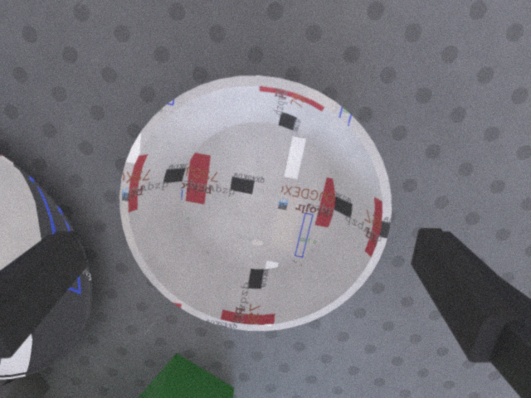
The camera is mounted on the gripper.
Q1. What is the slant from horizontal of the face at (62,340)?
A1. Approximately 28°.

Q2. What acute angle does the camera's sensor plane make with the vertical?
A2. Approximately 72°.

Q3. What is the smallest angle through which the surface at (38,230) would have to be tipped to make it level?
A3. Approximately 0°.

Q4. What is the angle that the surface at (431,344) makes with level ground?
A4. Approximately 0°.

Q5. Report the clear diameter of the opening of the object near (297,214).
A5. Approximately 3.8 inches.

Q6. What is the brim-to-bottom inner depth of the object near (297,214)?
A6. Approximately 0.9 inches.

